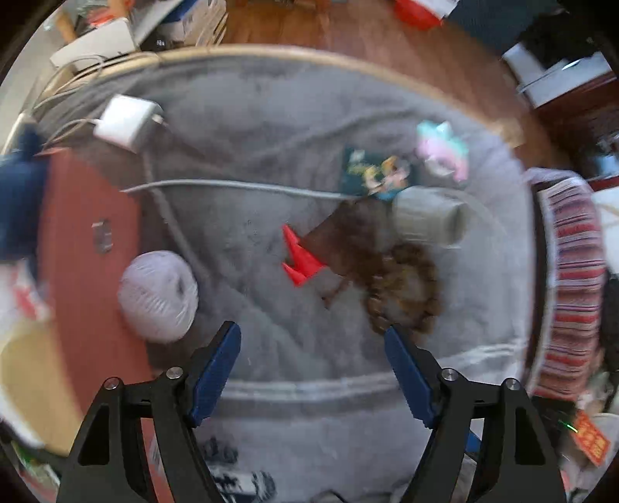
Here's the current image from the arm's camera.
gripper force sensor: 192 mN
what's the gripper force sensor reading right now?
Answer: the gripper force sensor reads 192 mN.
Quick one: depth of the white charger at (x=128, y=122)? Answer in mm.
Answer: 146 millimetres.
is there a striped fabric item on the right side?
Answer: yes, there's a red striped one over on the right.
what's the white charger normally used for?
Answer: charging electronic devices
How far does the camera sit from the grey cup at (x=430, y=221)? Answer in mm.
Answer: 178 millimetres.
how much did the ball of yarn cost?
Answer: can't tell from the photo
